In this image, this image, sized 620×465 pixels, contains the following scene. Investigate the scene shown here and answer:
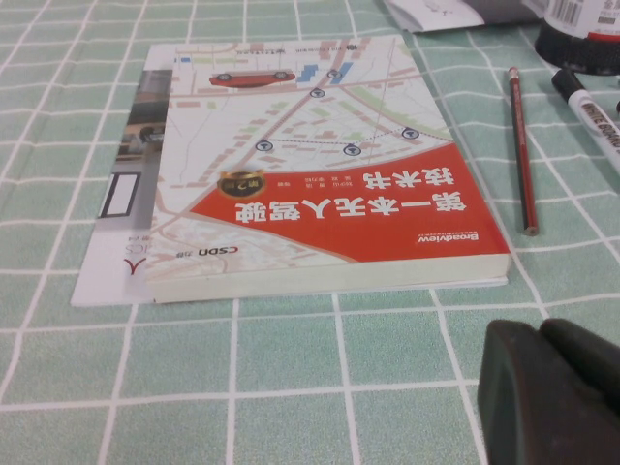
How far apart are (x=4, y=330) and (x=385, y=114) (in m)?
0.255

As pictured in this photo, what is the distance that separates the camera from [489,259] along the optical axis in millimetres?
289

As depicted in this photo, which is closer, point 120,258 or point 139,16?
point 120,258

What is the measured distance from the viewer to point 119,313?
0.953 ft

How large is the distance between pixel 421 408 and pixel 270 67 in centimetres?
29.3

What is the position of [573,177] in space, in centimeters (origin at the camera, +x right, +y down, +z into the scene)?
(16.1, -3.8, 36.6)

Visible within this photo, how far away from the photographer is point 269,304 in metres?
0.291

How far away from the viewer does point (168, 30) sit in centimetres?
55.5

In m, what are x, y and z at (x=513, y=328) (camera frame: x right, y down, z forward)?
(0.037, 0.016, 0.108)

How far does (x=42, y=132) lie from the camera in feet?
1.382

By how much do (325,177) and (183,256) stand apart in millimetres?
95

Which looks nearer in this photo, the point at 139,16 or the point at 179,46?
the point at 179,46

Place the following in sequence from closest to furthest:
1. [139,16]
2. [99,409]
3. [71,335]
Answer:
1. [99,409]
2. [71,335]
3. [139,16]

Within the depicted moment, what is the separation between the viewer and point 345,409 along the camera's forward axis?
0.247 m

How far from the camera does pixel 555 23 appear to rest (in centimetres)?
47.7

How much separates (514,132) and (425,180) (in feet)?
0.366

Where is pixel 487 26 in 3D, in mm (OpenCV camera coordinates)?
(160, -194, 542)

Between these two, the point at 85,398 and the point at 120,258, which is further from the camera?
the point at 120,258

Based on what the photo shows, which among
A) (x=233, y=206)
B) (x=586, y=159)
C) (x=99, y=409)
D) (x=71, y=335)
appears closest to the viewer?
(x=99, y=409)

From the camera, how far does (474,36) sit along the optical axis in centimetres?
52.8

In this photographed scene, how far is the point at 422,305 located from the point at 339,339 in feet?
0.151

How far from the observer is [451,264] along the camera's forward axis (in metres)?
0.289

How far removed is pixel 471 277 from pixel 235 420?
13.5 centimetres
